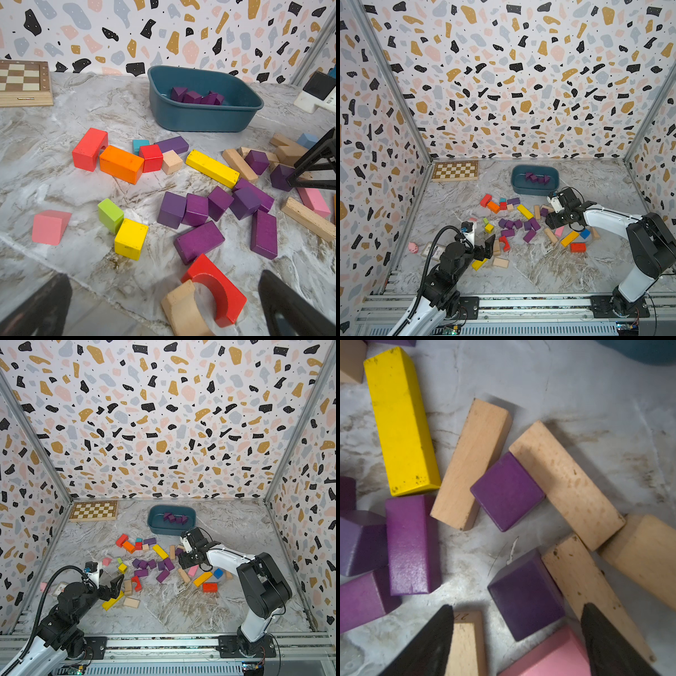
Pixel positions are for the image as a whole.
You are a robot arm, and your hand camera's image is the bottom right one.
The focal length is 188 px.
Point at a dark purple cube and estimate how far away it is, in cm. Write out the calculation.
Location: (525, 596)
Edges: (498, 610), (553, 580)
Apparent size = √((553 - 498)² + (610 - 580)²) = 63 px
True size ≈ 3.2 cm
Distance = focal length × true size / apparent size = 188 × 3.2 / 63 = 9.5 cm
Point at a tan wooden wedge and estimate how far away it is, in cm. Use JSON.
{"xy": [579, 581], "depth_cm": 10.6}
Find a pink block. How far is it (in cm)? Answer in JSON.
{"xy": [546, 654], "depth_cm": 11.0}
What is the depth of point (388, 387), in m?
0.12
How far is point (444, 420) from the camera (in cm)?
13.5
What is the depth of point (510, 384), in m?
0.13
